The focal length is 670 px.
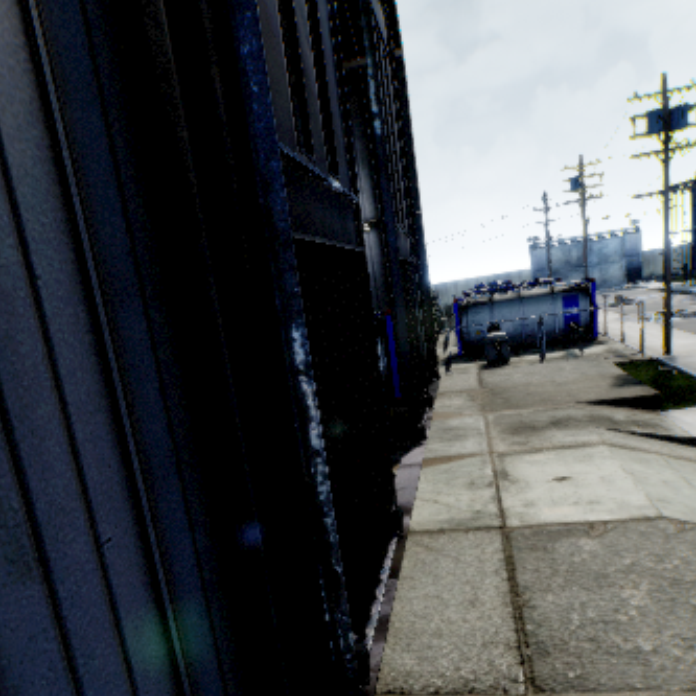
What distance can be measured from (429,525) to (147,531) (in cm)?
817

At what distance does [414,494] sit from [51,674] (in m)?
10.4

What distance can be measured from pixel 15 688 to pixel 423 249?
24.2 metres

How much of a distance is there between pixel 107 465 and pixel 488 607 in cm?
612

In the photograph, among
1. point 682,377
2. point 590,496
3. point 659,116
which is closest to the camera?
point 590,496

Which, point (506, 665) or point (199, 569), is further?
point (506, 665)

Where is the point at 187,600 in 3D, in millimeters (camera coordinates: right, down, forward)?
(-858, 1353, 3329)

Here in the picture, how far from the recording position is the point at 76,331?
9.12ft

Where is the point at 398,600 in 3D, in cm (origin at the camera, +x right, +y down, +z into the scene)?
(64, 323, 808)

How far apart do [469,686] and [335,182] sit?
18.9 feet

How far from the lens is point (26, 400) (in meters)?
2.37

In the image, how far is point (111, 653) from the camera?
2571 mm

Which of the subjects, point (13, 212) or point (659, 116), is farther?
point (659, 116)

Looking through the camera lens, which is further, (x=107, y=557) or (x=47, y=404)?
(x=107, y=557)

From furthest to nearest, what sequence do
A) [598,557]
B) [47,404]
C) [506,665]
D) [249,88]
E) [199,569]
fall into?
[598,557], [506,665], [249,88], [199,569], [47,404]

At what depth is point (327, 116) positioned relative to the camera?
8.99 m

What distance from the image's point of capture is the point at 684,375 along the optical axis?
74.4 feet

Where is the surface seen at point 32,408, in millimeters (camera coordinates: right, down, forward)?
(-1166, 233, 2392)

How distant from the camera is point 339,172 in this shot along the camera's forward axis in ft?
30.3

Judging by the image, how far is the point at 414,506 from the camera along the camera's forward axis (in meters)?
11.7

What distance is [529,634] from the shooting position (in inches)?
273

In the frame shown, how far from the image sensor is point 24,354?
241 cm

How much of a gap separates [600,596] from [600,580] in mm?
448
